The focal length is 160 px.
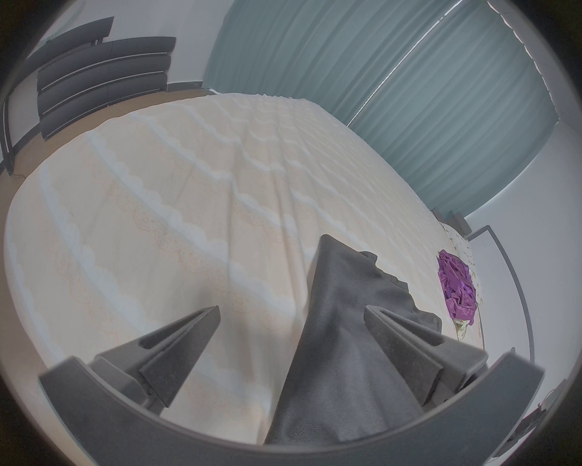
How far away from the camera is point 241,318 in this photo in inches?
4.16

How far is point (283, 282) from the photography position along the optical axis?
0.14 metres

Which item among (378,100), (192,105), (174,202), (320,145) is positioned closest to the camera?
(174,202)

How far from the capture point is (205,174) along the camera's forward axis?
0.16m

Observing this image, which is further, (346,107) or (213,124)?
(346,107)

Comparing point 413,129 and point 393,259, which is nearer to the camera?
point 393,259

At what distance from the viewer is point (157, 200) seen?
0.11m

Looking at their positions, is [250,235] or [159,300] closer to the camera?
[159,300]

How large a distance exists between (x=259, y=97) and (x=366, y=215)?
0.48m

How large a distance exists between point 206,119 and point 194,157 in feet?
0.36

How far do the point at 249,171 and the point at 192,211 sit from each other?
3.76 inches

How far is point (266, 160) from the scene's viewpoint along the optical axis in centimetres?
22.4

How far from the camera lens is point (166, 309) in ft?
0.27

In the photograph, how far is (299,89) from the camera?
1105 mm

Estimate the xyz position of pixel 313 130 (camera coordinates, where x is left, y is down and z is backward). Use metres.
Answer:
(-0.077, -0.336, -0.455)

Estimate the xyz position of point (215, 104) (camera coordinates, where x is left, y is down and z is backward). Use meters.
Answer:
(0.151, -0.261, -0.245)

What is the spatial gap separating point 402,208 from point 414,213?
18.8 cm

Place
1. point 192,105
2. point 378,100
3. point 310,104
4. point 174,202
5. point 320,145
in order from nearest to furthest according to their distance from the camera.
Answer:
point 174,202
point 192,105
point 320,145
point 310,104
point 378,100

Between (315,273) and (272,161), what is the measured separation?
0.17 m

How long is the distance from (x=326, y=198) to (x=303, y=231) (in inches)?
3.77

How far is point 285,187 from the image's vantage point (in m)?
0.20

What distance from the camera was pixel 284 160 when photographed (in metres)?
0.25

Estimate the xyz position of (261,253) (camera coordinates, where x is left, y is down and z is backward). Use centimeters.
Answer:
(2.7, 1.9, -14.5)
